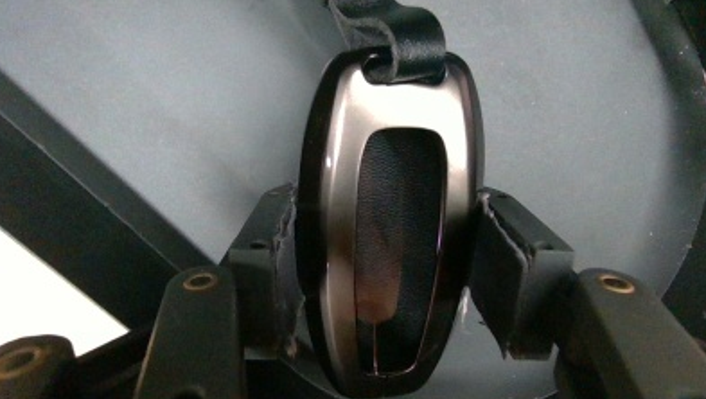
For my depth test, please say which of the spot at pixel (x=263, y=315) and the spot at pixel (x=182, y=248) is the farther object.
The spot at pixel (x=182, y=248) sits farther back.
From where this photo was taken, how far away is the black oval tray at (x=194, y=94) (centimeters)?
I'd say 9.9 cm.
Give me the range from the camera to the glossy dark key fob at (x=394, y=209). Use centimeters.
Maybe 8.0 cm.
